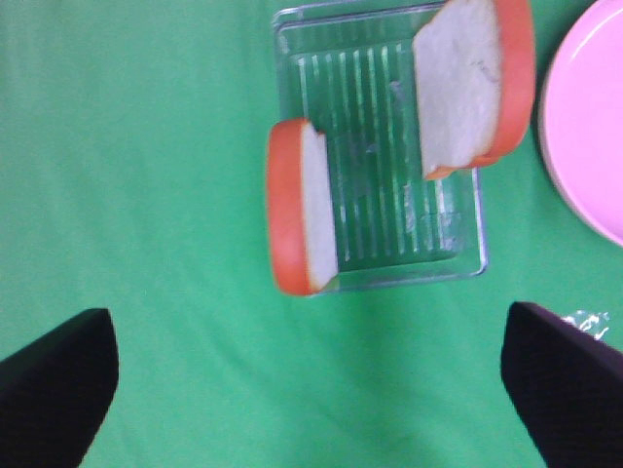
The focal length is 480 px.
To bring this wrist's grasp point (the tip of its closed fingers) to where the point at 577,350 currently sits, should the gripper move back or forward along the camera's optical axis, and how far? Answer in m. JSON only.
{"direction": "back", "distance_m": 0.028}

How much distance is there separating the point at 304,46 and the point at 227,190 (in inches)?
5.04

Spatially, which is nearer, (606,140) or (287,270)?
(287,270)

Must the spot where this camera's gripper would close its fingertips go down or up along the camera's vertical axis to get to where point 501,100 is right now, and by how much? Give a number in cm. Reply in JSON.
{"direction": "up", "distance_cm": 8.8}

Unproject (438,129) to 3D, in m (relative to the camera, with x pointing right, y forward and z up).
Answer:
(0.088, 0.330, 0.057)

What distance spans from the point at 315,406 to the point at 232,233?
5.96 inches

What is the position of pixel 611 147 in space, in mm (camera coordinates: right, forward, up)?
(228, 367, 49)

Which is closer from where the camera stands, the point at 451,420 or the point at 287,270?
the point at 287,270

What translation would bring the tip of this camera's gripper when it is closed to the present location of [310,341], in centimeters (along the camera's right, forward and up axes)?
(0.0, 26.0, -7.0)

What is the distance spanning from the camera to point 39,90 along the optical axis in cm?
38.0

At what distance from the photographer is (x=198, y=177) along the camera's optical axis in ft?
1.247

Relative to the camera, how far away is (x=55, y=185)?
14.99 inches

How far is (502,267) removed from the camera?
37.9 cm

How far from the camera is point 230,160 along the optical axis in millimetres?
380

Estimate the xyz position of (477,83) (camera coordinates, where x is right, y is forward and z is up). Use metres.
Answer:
(0.093, 0.267, 0.071)

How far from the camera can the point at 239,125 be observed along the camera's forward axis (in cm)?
37.9

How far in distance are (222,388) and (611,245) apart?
0.325 meters

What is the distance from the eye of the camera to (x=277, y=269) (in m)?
0.252

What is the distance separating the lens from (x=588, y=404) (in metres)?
0.090

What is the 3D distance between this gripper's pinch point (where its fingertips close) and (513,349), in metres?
0.049

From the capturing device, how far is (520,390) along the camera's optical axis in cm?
11.4

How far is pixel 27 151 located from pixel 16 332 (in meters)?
0.143

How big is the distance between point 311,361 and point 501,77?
0.250 metres

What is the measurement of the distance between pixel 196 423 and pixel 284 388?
7.5cm

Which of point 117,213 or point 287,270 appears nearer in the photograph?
point 287,270
